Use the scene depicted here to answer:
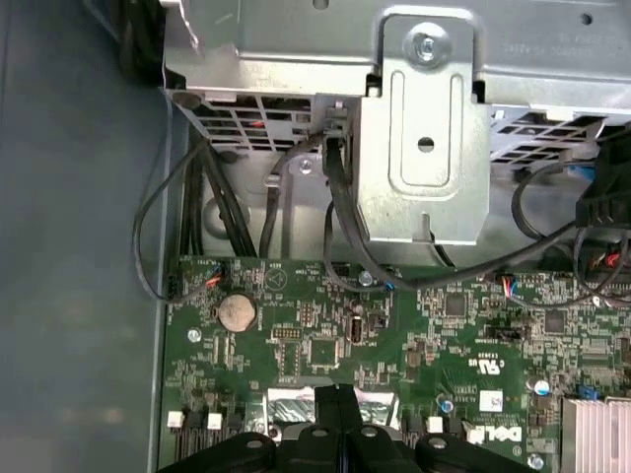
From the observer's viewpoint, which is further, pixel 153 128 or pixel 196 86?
pixel 153 128

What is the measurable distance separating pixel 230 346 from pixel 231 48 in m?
0.15

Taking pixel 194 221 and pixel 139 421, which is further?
pixel 194 221

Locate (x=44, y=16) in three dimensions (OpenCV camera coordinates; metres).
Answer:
(-0.081, -0.068, 0.117)

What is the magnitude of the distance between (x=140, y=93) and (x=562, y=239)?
0.772ft

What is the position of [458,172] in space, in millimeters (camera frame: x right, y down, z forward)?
(53, -25, 142)

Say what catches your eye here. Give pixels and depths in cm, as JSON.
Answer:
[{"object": "motherboard", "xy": [325, 347], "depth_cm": 21.9}]

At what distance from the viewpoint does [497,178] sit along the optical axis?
24.1 cm

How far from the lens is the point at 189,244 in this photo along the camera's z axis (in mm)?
237

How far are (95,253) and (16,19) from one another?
3.10 inches

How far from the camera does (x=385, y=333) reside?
22.0 cm

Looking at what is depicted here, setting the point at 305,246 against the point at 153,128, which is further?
the point at 305,246

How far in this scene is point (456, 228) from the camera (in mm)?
141

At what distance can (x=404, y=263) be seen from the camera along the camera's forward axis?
23.4 centimetres

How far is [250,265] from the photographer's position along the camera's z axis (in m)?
0.22

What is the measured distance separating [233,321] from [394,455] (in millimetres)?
137

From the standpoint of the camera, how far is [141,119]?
0.18 m

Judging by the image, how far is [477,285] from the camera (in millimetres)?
223
